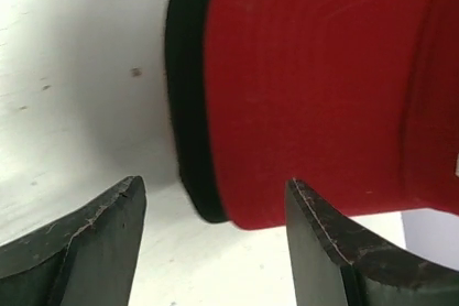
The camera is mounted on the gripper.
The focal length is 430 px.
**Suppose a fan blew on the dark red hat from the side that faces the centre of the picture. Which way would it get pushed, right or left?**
Right.

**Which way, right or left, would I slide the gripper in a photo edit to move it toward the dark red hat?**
Right.

